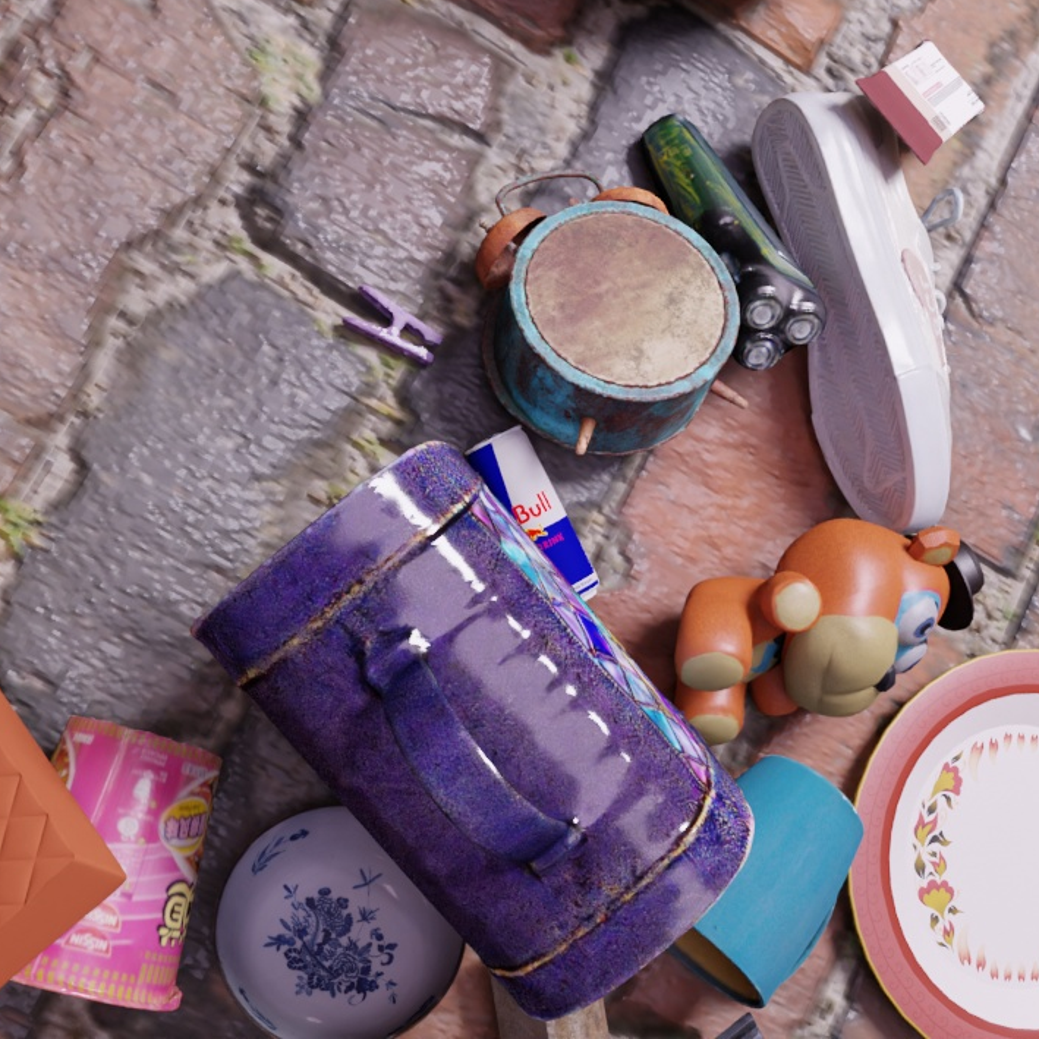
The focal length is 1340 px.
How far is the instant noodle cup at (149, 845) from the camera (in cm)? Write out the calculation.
Edge pixels: (142, 731), (96, 1001)
True span ≈ 12.0 cm
Span in pixels = √((142 - 96)² + (1001 - 731)²) = 274 px
Distance from the camera = focal length · true span / span in pixels = 1340 · 12.0 / 274 = 58.7 cm
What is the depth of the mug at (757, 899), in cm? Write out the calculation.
Edge pixels: (815, 771), (728, 996)
True span ≈ 12.2 cm
Span in pixels = √((815 - 728)² + (996 - 771)²) = 241 px
Distance from the camera = focal length · true span / span in pixels = 1340 · 12.2 / 241 = 67.8 cm
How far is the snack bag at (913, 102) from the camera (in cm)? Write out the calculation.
Edge pixels: (857, 80), (926, 163)
True span ≈ 5.9 cm
Span in pixels = √((926 - 857)² + (163 - 80)²) = 108 px
Distance from the camera = focal length · true span / span in pixels = 1340 · 5.9 / 108 = 73.2 cm
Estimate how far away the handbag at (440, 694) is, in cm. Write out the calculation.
Edge pixels: (308, 526), (670, 946)
True span ≈ 23.0 cm
Span in pixels = √((670 - 308)² + (946 - 526)²) = 554 px
Distance from the camera = focal length · true span / span in pixels = 1340 · 23.0 / 554 = 55.6 cm
